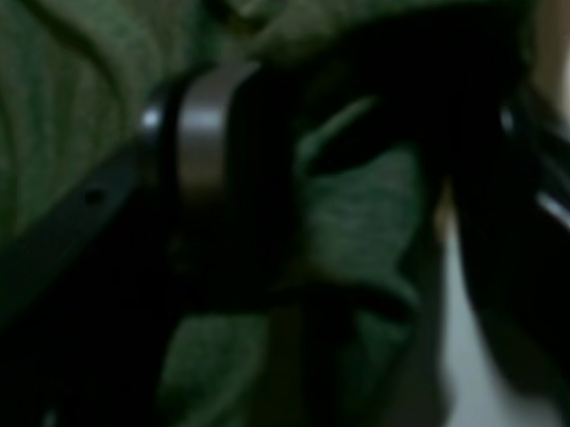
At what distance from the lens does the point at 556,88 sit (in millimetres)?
101

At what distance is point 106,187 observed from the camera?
8.5cm

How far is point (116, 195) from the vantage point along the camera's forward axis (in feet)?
0.27

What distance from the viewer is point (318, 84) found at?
0.339ft

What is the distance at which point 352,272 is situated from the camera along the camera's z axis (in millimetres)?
99

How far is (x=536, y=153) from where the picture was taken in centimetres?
7.9
